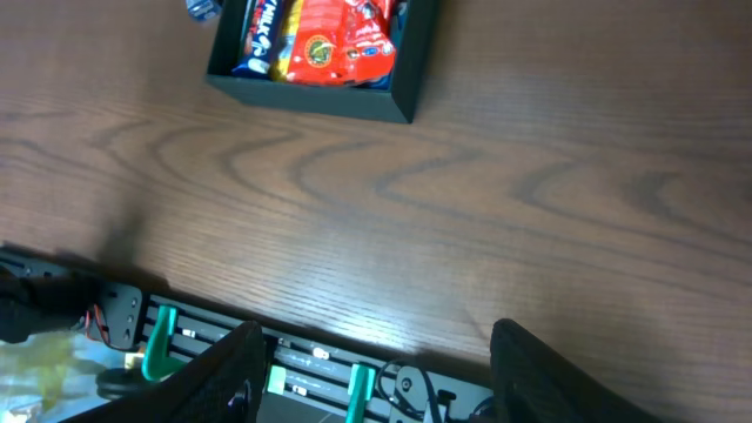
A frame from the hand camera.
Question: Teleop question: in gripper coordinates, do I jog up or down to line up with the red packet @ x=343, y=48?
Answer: Up.

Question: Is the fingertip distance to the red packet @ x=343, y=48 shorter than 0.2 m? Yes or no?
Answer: No.

